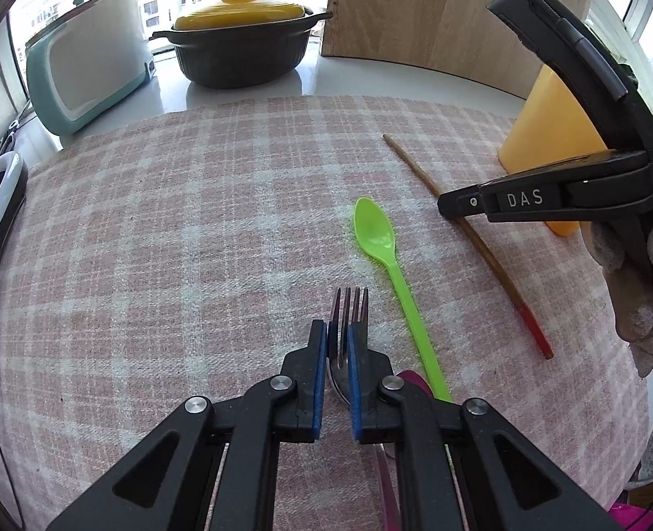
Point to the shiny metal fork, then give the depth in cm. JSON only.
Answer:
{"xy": [349, 310], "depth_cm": 14.5}

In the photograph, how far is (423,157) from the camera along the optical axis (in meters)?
0.212

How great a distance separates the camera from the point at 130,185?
16.4cm

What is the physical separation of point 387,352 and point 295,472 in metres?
0.079

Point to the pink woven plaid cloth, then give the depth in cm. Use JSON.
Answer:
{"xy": [177, 227], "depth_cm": 15.4}

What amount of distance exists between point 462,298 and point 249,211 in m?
0.144

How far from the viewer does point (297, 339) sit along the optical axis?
0.135 meters

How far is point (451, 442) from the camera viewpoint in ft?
0.200

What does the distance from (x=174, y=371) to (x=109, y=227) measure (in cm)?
11.2

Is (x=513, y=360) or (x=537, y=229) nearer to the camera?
(x=513, y=360)

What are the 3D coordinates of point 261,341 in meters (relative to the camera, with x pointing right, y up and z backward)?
(-0.033, -0.038, -0.132)

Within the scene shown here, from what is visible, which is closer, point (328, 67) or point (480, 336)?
point (480, 336)

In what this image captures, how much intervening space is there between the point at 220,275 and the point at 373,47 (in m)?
0.372

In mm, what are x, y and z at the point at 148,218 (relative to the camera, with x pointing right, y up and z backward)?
(-120, 31, -154)

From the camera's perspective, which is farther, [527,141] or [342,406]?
[527,141]

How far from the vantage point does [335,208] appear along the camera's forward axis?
174mm

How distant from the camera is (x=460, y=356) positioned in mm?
140

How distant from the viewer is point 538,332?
5.92 inches

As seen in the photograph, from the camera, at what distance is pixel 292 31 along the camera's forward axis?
0.189 m
